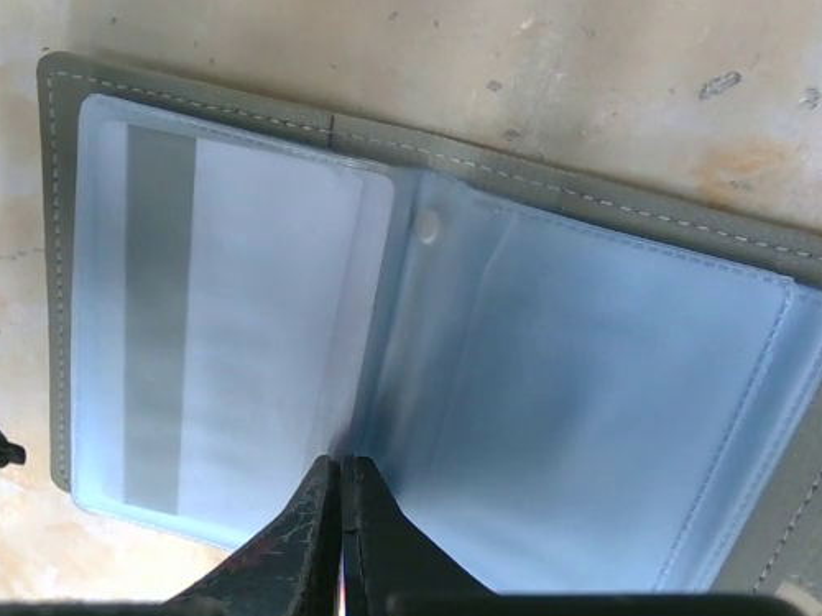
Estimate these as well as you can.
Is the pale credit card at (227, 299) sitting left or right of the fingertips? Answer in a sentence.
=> The side of the gripper that the pale credit card at (227, 299) is on is the left.
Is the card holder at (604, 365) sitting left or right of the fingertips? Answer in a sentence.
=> The side of the gripper that the card holder at (604, 365) is on is the right.
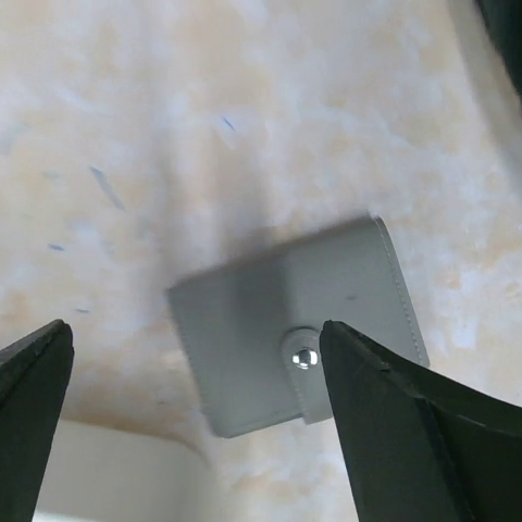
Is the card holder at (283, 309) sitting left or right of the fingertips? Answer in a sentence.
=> The side of the gripper that the card holder at (283, 309) is on is the right.
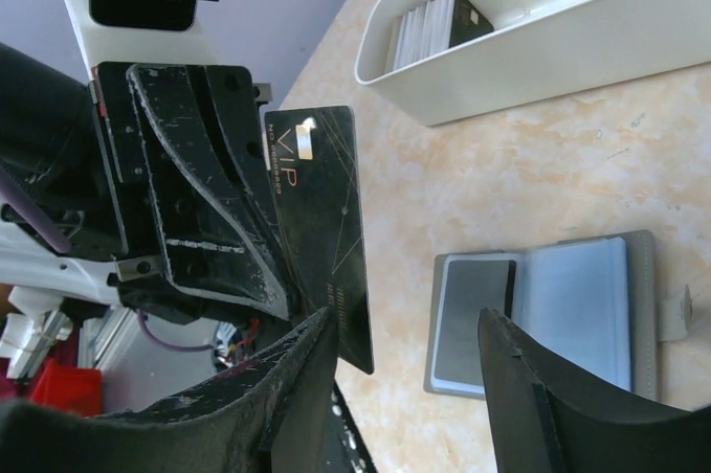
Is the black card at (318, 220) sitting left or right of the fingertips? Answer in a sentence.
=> The side of the gripper that the black card at (318, 220) is on is the left.
